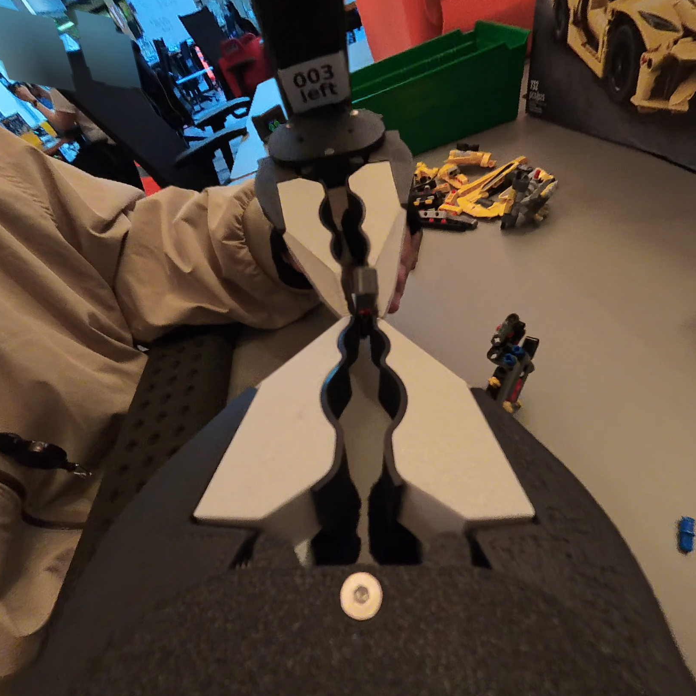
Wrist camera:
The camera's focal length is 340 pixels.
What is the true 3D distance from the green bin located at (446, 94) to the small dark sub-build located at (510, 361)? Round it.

49 centimetres

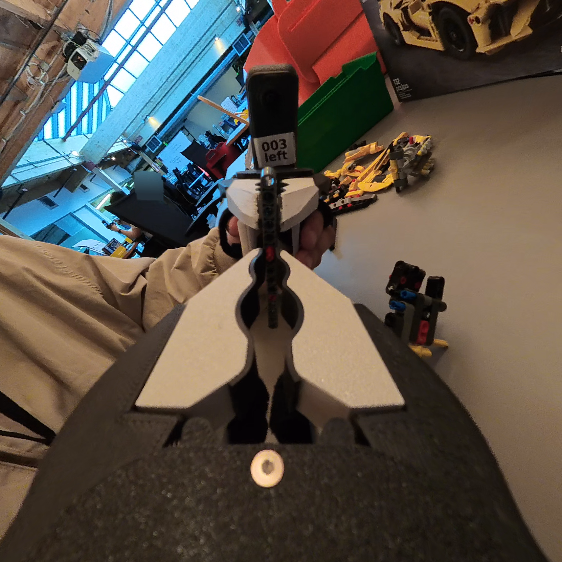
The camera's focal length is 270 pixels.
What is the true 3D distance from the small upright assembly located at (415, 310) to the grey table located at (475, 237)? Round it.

12 centimetres

